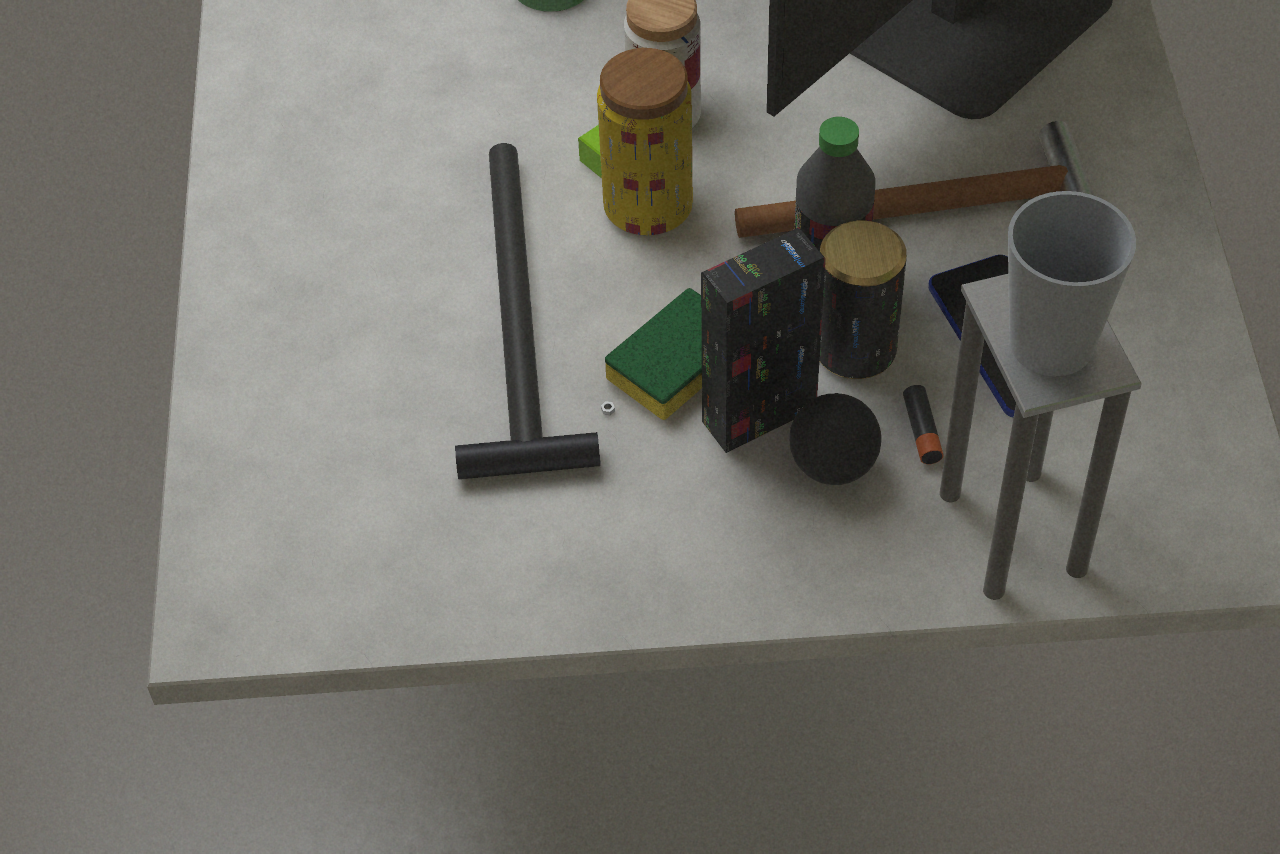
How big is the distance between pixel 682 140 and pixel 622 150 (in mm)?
49

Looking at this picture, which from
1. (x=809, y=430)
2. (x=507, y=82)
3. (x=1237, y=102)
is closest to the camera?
(x=809, y=430)

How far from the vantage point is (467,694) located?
103.33 inches

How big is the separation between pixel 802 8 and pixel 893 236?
200mm

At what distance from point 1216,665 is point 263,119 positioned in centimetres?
133.2

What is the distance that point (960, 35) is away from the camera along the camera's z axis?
1983mm

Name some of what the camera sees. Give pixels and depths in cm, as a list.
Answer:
- jar (645, 141): 176.6 cm

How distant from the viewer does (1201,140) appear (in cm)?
313.3

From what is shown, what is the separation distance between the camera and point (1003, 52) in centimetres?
196.9

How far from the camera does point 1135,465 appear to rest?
1.71m

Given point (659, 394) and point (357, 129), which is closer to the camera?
point (659, 394)

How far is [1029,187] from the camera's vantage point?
1857mm

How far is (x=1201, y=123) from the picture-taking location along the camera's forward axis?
10.345ft

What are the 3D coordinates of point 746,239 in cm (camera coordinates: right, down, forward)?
(8.9, -15.7, 185.7)

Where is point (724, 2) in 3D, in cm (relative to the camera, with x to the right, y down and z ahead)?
(7.7, -38.9, 203.2)

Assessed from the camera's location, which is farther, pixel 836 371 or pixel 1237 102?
pixel 1237 102

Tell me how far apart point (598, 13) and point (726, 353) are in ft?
1.73

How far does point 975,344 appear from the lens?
1538mm
